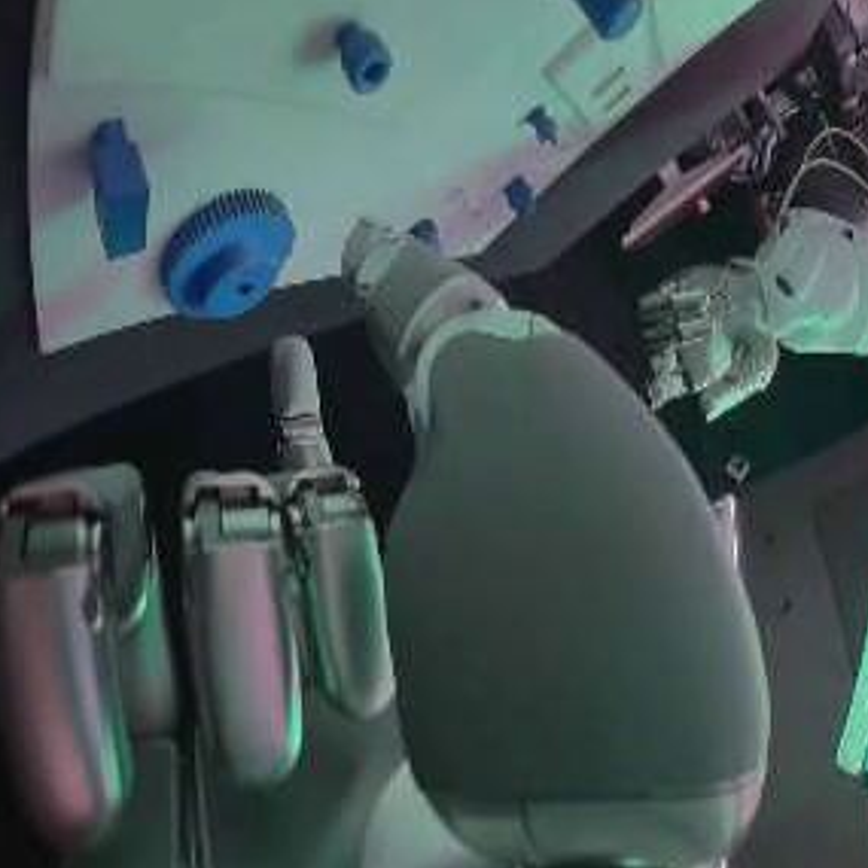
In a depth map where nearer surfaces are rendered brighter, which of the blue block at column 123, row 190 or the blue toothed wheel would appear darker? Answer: the blue toothed wheel
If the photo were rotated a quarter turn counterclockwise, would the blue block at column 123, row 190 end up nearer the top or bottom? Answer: bottom
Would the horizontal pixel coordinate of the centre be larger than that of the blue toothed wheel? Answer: yes
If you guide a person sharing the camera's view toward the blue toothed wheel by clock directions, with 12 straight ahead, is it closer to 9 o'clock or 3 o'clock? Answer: 9 o'clock
